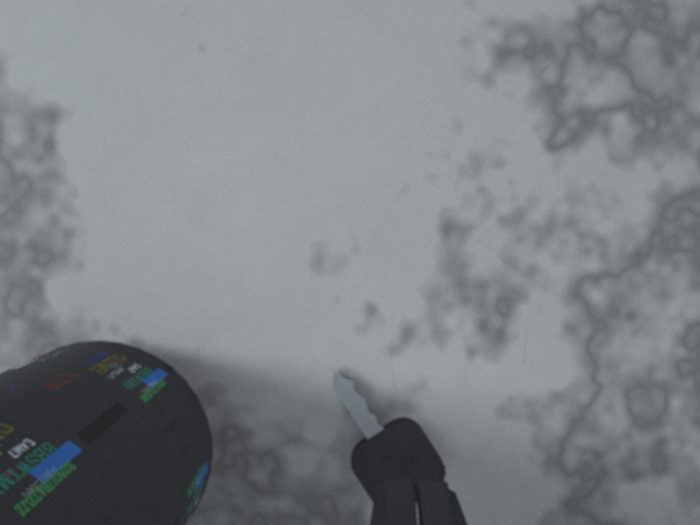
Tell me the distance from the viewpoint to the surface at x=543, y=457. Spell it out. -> one hundred eighty-seven millimetres
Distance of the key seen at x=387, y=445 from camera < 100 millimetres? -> no
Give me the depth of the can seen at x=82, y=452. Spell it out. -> one hundred twelve millimetres
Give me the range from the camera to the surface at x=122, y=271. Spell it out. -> one hundred seventy-eight millimetres
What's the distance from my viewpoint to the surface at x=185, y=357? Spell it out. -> one hundred eighty-one millimetres
